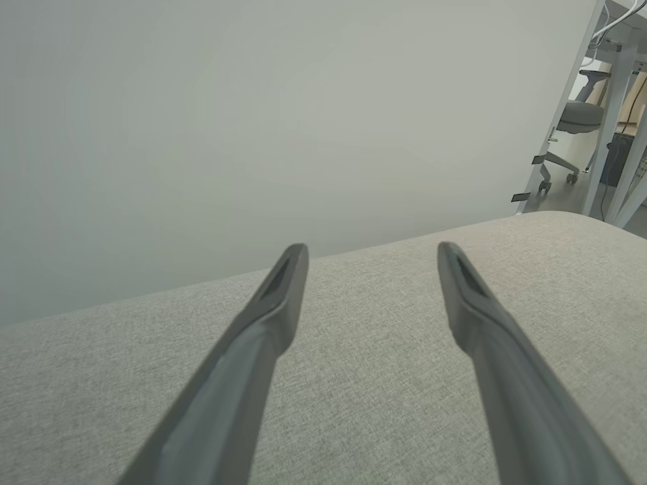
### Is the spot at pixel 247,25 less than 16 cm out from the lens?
no

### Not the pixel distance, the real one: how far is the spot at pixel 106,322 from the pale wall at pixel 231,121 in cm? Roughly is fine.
27

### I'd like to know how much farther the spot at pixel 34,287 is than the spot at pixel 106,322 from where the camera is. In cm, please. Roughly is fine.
19

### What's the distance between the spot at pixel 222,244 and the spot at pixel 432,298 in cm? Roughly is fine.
33

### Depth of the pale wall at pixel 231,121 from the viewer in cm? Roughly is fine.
42

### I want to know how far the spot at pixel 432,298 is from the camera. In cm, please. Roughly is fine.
26

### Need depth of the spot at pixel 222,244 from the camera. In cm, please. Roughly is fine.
49

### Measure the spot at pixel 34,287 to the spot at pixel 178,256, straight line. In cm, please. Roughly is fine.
17

